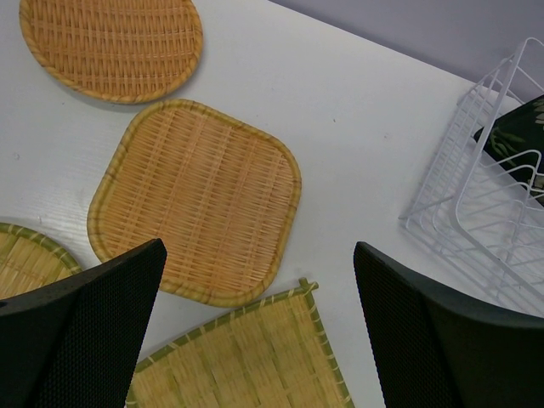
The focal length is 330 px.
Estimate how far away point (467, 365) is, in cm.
6.2
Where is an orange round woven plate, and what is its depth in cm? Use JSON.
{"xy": [111, 47], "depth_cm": 35.9}
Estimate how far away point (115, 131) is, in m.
0.355
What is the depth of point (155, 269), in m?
0.139
